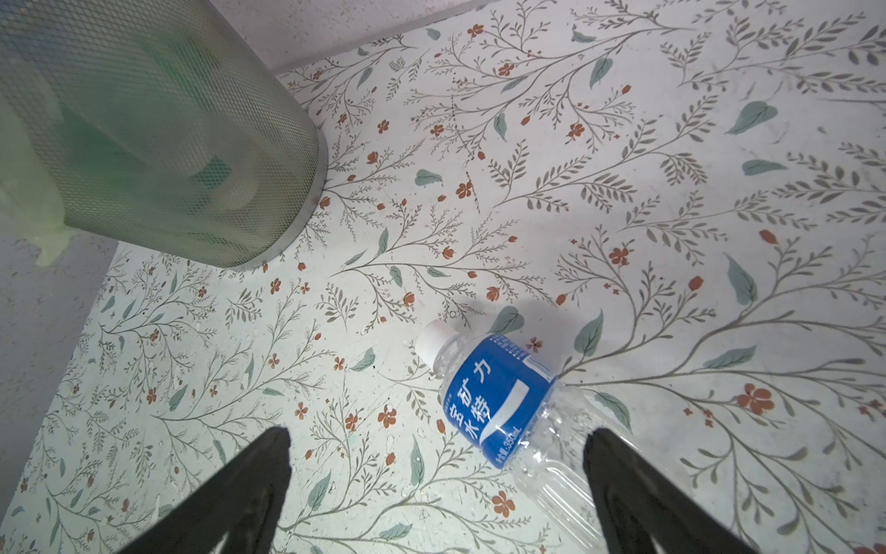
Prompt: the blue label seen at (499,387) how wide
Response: 47 millimeters

